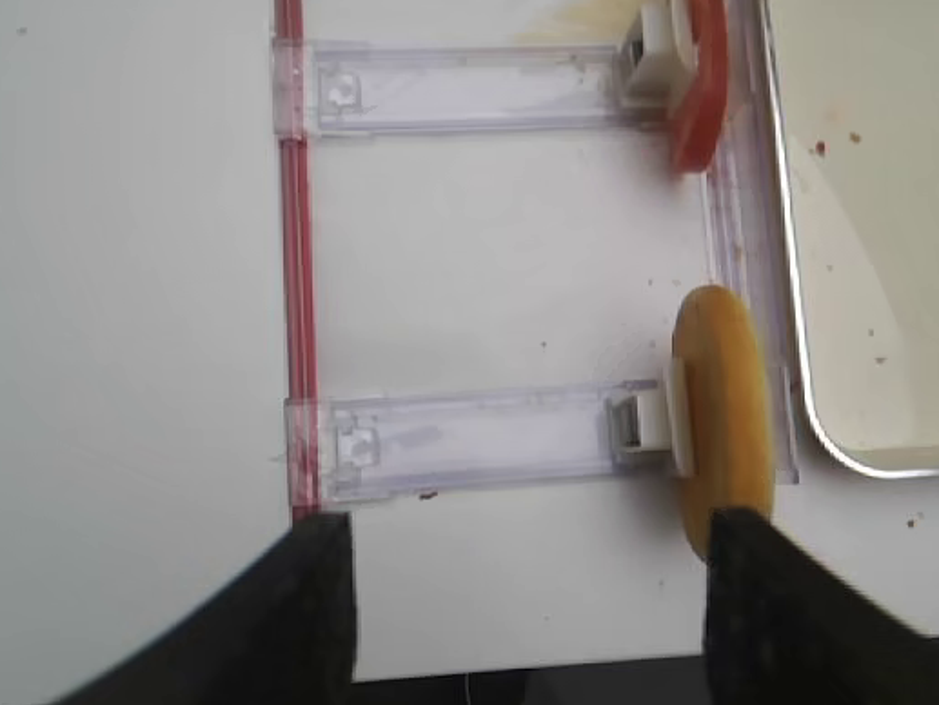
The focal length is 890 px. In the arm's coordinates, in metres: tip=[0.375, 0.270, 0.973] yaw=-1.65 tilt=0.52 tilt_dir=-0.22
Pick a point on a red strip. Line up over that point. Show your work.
Red strip: pixel (304, 351)
Going straight down, the gripper lands at: (476, 523)
Error right in the picture ≈ -0.064 m
Error up in the picture ≈ 0.064 m
Picture right, in the arm's axes = (cos(yaw), sin(yaw)) = (cos(-1.65), sin(-1.65)) = (-0.079, -0.997)
Picture up, in the arm's axes = (-sin(yaw), cos(yaw)) = (0.997, -0.079)
Move = error right · picture right + error up · picture up = -0.064 · (-0.079, -0.997) + 0.064 · (0.997, -0.079) = (0.069, 0.059) m
Goal = tip + move = (0.375, 0.270) + (0.069, 0.059) = (0.444, 0.329) m
Distance to move = √(0.069² + 0.059²) = 0.091 m
Lined up before the move (within 0.02 m)? 0.091 ≥ 0.02, so no
